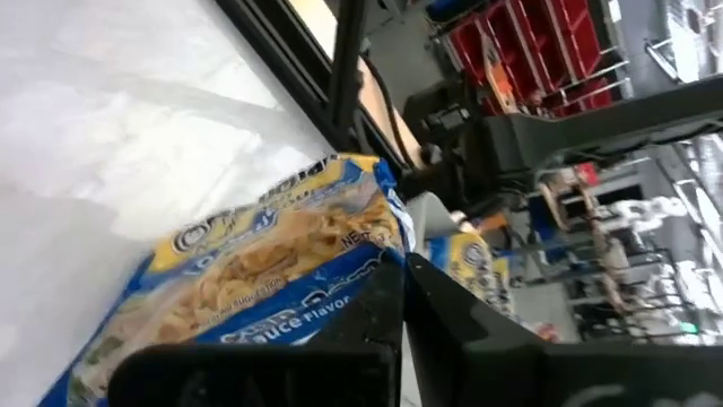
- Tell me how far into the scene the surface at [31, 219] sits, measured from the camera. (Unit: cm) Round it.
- Around 15 cm.
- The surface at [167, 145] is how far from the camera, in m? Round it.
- Around 0.22 m.
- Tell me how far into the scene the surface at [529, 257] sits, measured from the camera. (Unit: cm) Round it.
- Around 363 cm.
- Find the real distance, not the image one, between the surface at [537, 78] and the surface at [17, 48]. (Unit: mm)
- Around 4179 mm.
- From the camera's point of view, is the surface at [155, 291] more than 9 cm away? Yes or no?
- Yes.
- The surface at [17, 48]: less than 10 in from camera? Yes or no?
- Yes.
